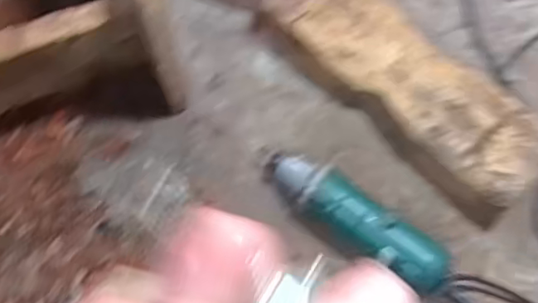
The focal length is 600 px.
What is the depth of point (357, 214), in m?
0.562
